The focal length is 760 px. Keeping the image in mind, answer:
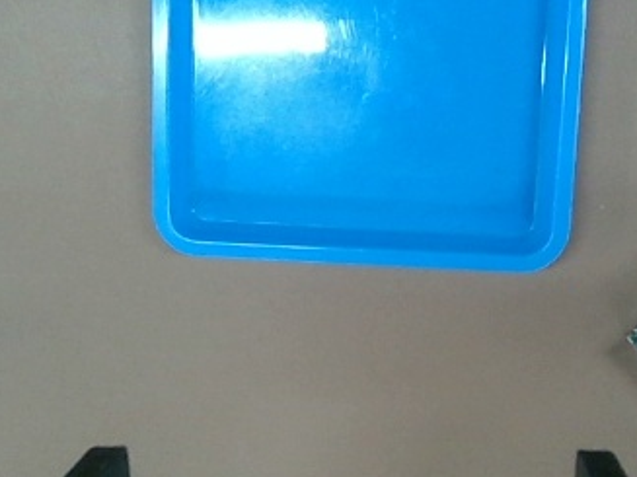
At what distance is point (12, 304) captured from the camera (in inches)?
26.96

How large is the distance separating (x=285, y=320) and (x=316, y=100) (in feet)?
0.618

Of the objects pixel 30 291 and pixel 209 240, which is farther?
pixel 30 291

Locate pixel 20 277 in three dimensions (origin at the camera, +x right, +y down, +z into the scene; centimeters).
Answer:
(-25.4, 3.3, 67.9)

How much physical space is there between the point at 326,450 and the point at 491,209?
25.7 cm

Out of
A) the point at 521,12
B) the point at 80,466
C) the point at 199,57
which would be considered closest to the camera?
the point at 80,466

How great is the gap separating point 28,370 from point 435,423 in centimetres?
35.9

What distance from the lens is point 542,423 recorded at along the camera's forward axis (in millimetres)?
643

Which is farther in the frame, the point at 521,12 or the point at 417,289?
the point at 417,289

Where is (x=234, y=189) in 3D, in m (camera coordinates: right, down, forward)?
(-0.068, -0.041, 0.639)

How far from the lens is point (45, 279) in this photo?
677mm

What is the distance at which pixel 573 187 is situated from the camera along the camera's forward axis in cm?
57.7

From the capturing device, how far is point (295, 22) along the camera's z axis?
60.7 cm

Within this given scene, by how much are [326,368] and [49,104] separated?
0.321m

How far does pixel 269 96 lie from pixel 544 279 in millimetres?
274

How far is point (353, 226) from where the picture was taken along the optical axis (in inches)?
24.88

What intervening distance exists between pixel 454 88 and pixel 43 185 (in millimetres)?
354

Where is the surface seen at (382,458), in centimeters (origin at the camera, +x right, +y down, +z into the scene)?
(5.7, 19.3, 66.8)

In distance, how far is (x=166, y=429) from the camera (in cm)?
68.8

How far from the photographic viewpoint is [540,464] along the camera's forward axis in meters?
0.650

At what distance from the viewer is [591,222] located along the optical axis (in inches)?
23.87

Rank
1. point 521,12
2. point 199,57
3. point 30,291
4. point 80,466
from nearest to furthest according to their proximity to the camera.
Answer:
1. point 80,466
2. point 521,12
3. point 199,57
4. point 30,291

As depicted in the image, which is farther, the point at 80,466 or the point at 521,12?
the point at 521,12
